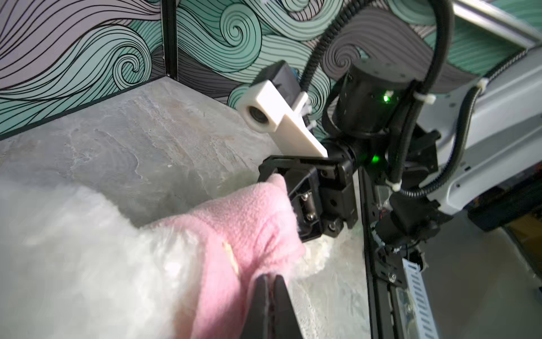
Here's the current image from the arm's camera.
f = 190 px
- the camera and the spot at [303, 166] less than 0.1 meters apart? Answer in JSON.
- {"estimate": false}
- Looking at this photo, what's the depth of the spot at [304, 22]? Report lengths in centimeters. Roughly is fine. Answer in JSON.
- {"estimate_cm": 52}
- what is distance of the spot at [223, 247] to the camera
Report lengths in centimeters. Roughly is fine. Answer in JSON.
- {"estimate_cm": 9}
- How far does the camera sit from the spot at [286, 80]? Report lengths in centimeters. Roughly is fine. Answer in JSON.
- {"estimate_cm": 16}
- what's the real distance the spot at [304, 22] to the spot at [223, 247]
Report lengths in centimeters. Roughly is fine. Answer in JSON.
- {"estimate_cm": 61}
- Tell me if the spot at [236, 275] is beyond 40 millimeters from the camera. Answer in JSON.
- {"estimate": true}
